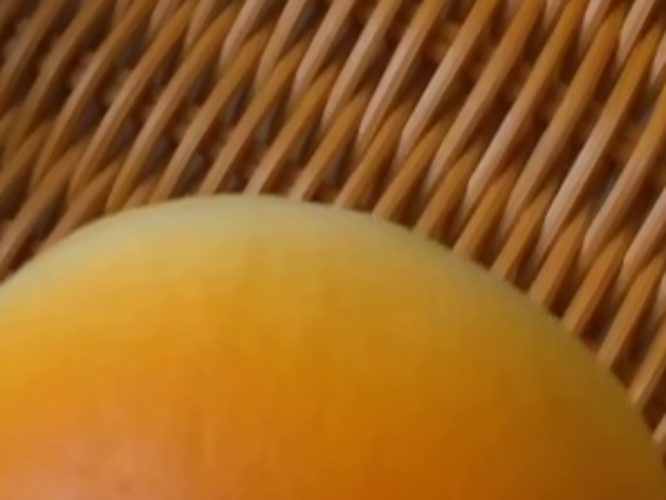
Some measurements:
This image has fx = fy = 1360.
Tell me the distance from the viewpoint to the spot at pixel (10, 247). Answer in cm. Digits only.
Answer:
17.1
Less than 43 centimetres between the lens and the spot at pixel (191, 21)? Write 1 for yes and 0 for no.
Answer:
1
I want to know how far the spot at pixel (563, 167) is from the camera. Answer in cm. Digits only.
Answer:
17.7
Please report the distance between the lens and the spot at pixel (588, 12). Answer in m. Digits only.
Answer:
0.178
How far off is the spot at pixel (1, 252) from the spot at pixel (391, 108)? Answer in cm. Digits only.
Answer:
5.3
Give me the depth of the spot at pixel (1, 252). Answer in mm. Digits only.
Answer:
171
